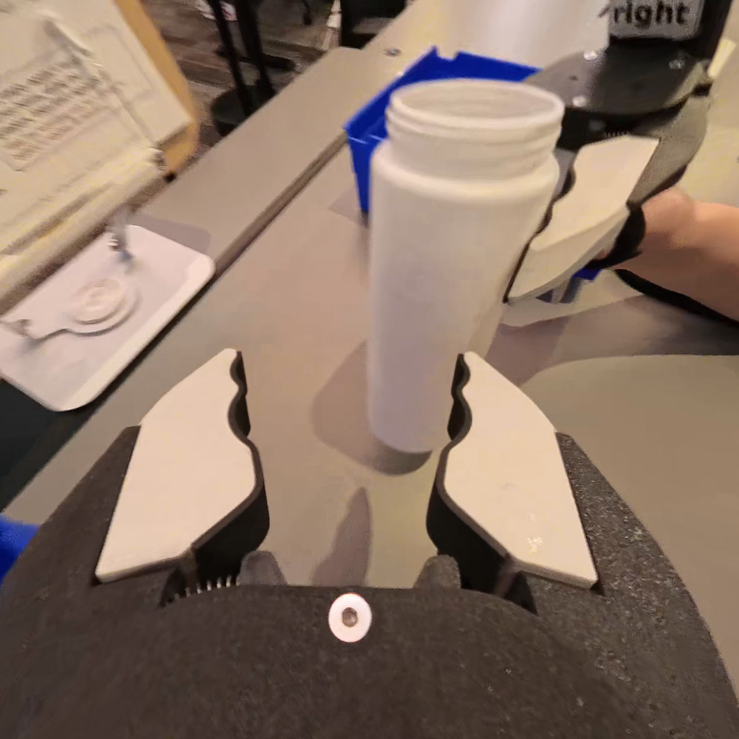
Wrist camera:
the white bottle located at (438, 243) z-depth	14 cm
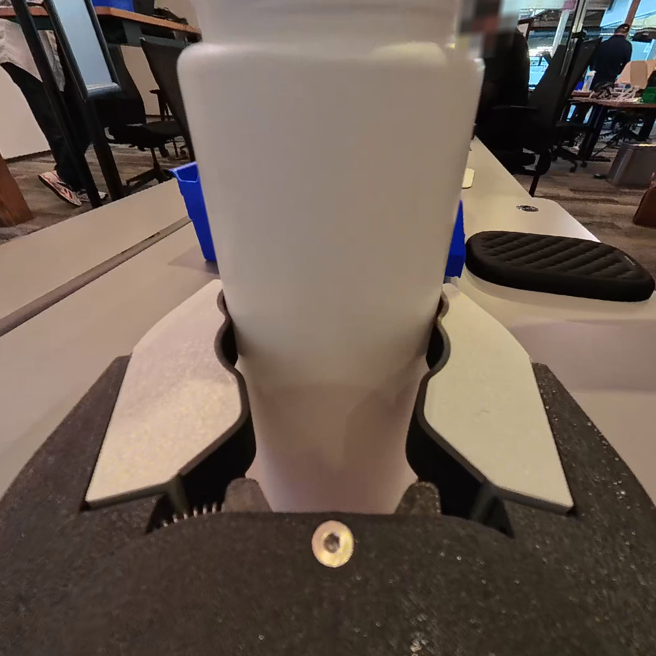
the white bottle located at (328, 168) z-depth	6 cm
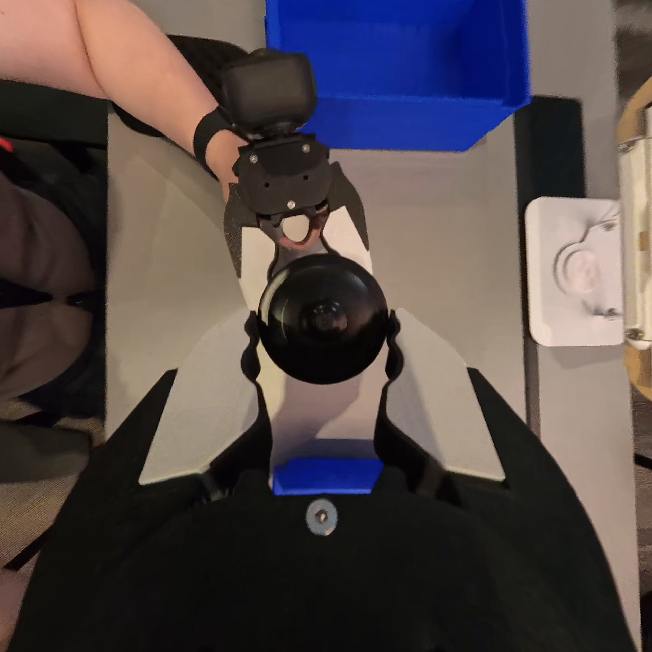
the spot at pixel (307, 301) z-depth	12 cm
